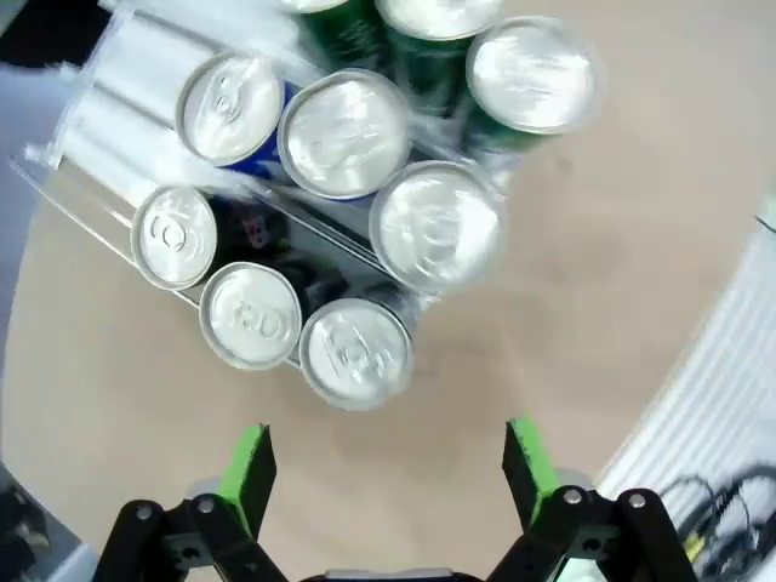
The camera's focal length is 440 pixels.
* **width of the silver can tops at x=357, y=352 in scene:** 5.3 centimetres
* **the silver can tops at x=357, y=352 camera depth:** 19.9 centimetres
